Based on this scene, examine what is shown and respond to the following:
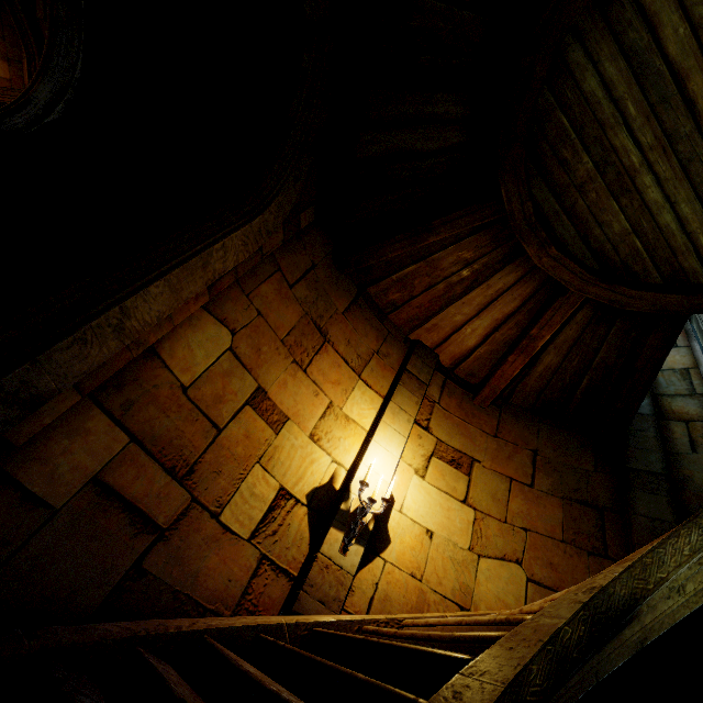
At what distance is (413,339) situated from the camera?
20.5 ft

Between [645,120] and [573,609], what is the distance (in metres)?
3.96

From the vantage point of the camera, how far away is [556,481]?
5.18 meters

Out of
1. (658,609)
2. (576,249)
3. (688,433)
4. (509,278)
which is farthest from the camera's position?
(688,433)

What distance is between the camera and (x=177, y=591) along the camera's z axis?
298 centimetres

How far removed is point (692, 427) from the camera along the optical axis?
5.38 meters

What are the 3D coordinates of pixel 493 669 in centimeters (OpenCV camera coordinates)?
(62, 139, 154)

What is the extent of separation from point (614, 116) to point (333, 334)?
12.5ft

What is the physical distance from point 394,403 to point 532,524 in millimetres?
2424

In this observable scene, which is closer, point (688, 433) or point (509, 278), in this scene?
point (509, 278)

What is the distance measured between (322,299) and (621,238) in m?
3.61

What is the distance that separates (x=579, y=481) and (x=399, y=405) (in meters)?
2.86

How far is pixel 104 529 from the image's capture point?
271 cm

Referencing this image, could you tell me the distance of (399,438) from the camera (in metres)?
4.91

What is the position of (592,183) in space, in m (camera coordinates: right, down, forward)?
(2.47, -1.72, 3.61)

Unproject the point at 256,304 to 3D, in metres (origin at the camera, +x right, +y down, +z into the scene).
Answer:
(-1.12, -0.55, 4.12)

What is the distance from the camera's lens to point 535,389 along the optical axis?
5.83 m

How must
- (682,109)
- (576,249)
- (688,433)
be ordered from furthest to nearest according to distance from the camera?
1. (688,433)
2. (576,249)
3. (682,109)

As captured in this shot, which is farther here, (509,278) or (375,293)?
(375,293)

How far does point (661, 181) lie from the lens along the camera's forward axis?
3.38 m

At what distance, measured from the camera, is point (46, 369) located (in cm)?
227

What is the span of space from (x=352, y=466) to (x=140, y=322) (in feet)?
9.62

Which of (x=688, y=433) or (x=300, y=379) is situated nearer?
(x=300, y=379)
